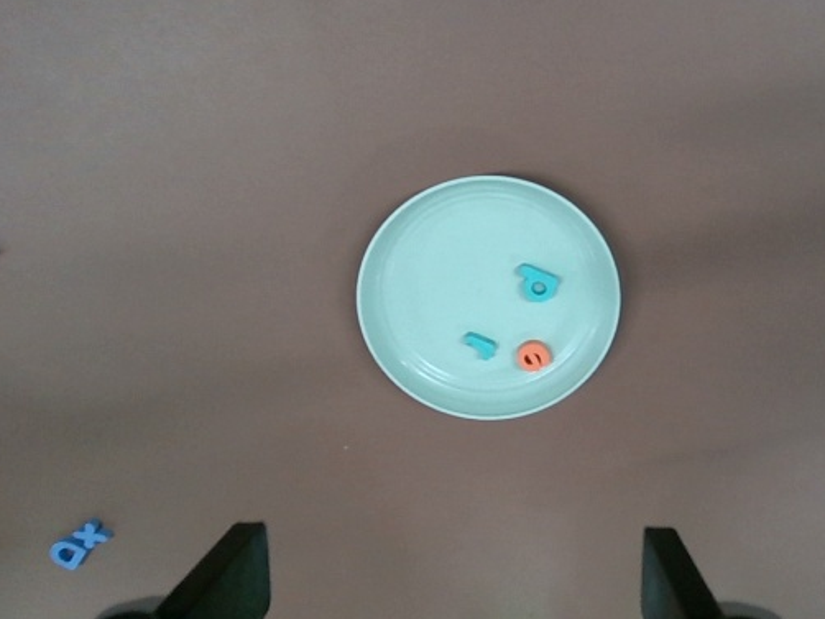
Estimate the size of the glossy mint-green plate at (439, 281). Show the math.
Physical size ~ 19.7 cm
Edge pixels: (357, 298), (618, 298)
Size in the image = 618 - 357 = 261 px
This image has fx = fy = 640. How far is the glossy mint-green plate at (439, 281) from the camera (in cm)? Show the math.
Depth = focal length * physical size / size in the image = 640 * 19.7 / 261 = 48.3 cm
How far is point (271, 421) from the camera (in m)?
0.549
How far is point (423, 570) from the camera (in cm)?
61.6
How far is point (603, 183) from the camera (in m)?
0.469
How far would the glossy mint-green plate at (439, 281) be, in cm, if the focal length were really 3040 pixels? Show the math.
Depth = focal length * physical size / size in the image = 3040 * 19.7 / 261 = 229.5 cm
